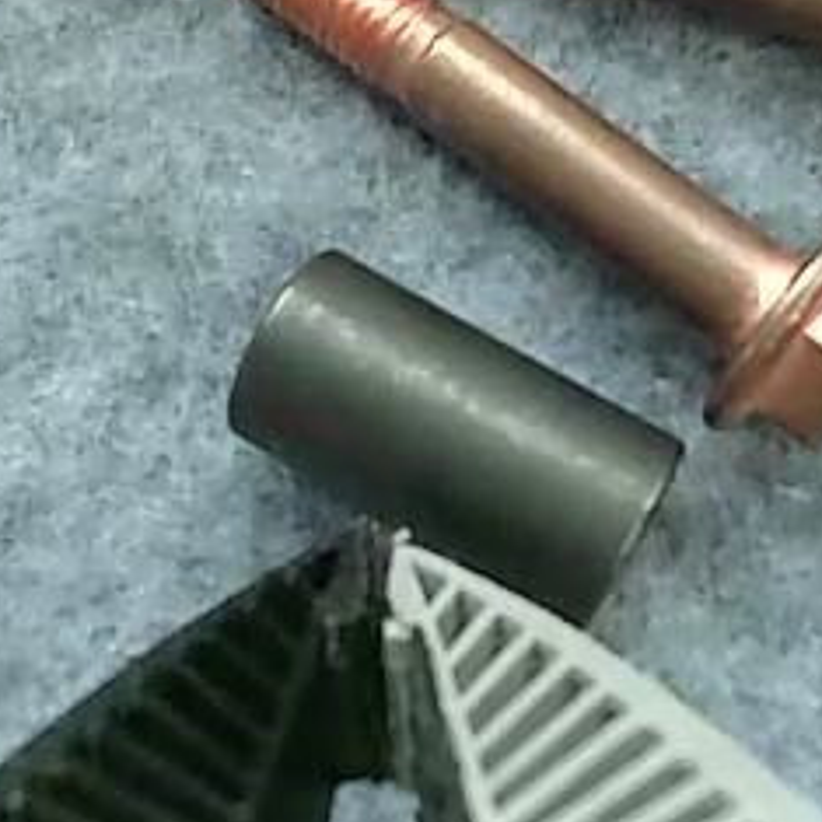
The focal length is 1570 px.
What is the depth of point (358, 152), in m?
0.142
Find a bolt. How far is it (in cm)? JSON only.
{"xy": [522, 148], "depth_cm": 13.2}
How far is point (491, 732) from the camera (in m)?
0.100
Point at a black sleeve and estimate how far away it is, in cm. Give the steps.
Pixel: (452, 442)
Endpoints: (257, 332), (633, 541)
Span in pixels = sqrt((633 - 257)**2 + (541 - 332)**2) = 430 px
True span ~ 3.4 cm
Depth = focal length * true span / span in pixels = 1570 * 3.4 / 430 = 12.4 cm
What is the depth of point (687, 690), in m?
0.135
